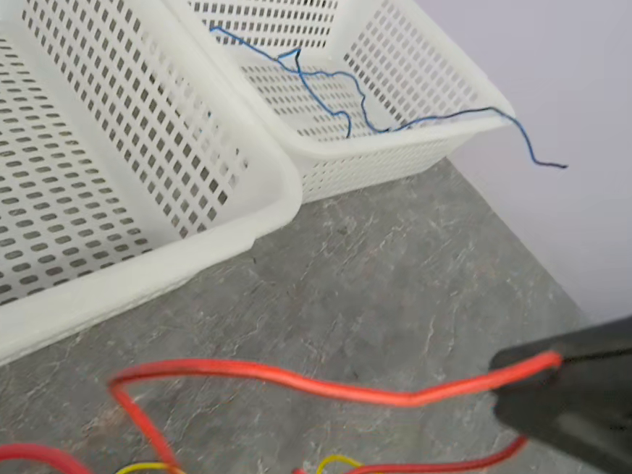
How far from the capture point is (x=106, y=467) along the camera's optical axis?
9.37 inches

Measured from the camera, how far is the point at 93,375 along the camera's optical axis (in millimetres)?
265

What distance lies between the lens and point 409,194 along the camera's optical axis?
562mm

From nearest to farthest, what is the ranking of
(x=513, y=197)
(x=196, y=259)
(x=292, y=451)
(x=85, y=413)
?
1. (x=196, y=259)
2. (x=85, y=413)
3. (x=292, y=451)
4. (x=513, y=197)

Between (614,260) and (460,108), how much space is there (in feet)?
0.859

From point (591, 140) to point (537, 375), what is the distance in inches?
22.81

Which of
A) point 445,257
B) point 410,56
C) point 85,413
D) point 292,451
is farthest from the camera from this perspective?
point 410,56

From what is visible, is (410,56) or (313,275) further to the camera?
(410,56)

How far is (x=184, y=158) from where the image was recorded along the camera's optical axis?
32.9cm

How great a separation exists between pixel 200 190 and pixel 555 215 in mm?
506

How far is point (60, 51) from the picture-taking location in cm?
37.9

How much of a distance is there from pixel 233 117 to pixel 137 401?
0.170m

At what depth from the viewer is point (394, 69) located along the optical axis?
618mm

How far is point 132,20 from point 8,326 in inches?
9.64

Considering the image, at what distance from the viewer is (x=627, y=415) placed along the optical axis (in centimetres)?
12.3

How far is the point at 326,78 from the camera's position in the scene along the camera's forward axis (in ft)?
2.038

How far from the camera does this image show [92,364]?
0.268 metres

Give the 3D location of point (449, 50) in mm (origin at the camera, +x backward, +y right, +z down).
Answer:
(-583, 142, -187)

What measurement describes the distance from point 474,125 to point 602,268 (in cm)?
29.3

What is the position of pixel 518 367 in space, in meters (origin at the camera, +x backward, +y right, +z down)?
(-0.124, 0.049, 0.031)

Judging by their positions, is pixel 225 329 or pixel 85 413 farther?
pixel 225 329

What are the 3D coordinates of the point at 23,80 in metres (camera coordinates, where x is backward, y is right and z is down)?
(-0.373, -0.228, -0.112)

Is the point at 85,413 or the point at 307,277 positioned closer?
the point at 85,413
